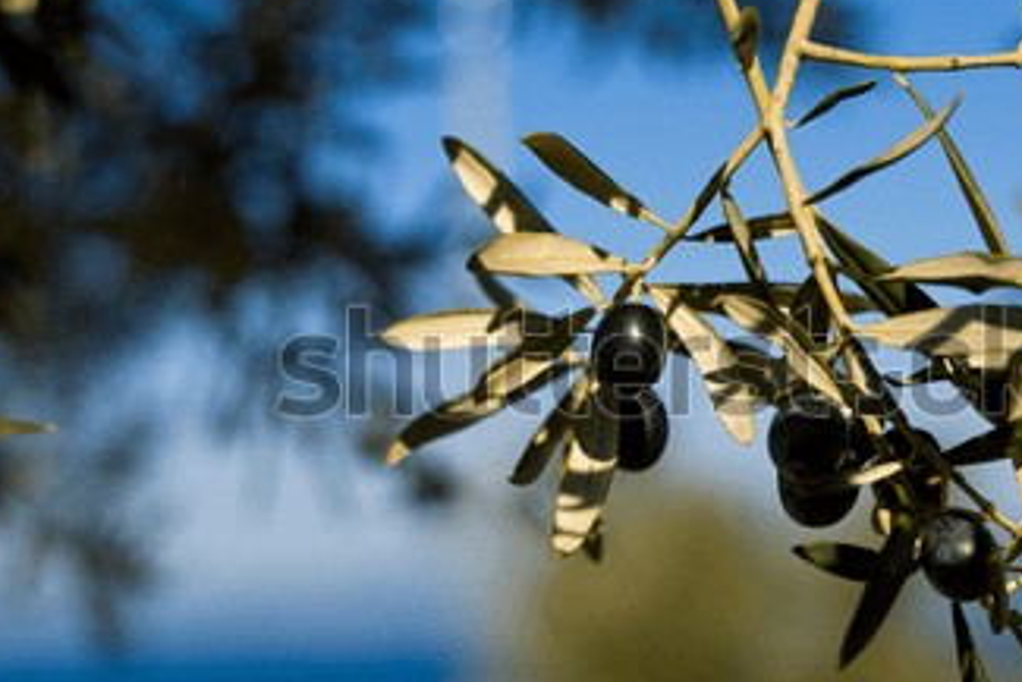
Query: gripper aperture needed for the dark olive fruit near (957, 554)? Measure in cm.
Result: 1.5 cm
